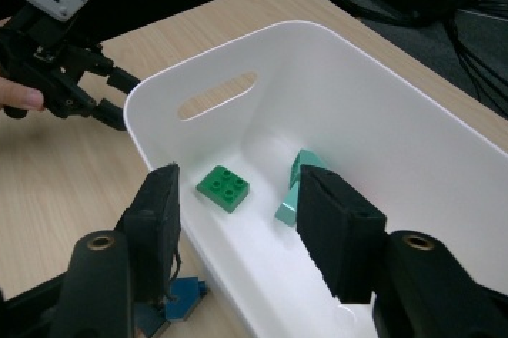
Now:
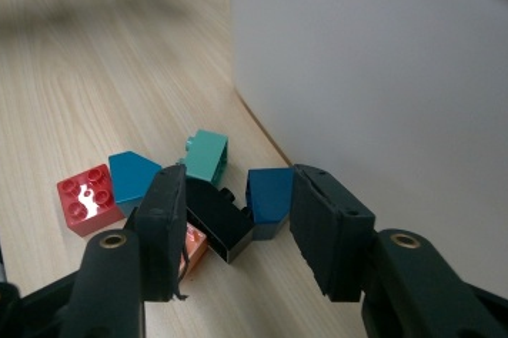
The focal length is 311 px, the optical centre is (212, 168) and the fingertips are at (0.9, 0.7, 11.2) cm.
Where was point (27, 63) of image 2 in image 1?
[12, 179]
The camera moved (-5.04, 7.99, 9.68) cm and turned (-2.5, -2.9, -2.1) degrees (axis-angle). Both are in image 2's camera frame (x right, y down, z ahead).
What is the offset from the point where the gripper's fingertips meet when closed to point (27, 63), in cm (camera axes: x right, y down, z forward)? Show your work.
Same point in image 1: (12, 179)
Lens distortion: small
With the camera's turn undone = (12, 179) rotated by (2.5, 2.9, 2.1) degrees = (34, 158)
Shift in y = 158 − 63 = 95 px
Pixels from centre = 158 − 168 = -10 px
Depth = (focal length × move down − pixels from centre × move ahead) ÷ shift = (311 × 7.99 − (-10) × 9.68) ÷ 95 = (2484.89 − (-96.8)) ÷ 95 = 2581.69 ÷ 95 = 27.2 cm
Right of the camera ≈ -16.3 cm
Down from the camera ≈ -9.3 cm
From the fingertips = (right, down, depth) − fingertips = (-16.3, -9.3, 27.2) − (0.9, 0.7, 11.2) = (-17.2, -10.0, 16.0) cm
Is that point where the fingertips would close? no
